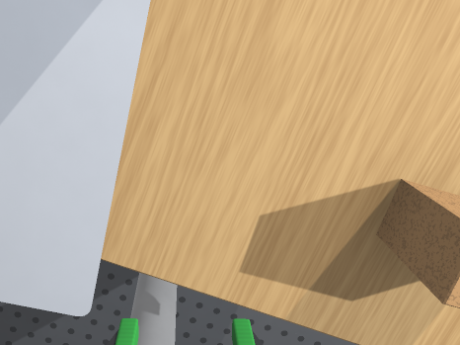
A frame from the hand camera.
Is the box at column 448, row 245 leftwards compared to the claw? True or false?
false
Q: fingertip offset to the surface at column 444, row 150 in gripper frame?
right 16.7 cm / up 1.9 cm / forward 14.9 cm
need to line the fingers up with the surface at column 303, row 129, which way, left or right?
right
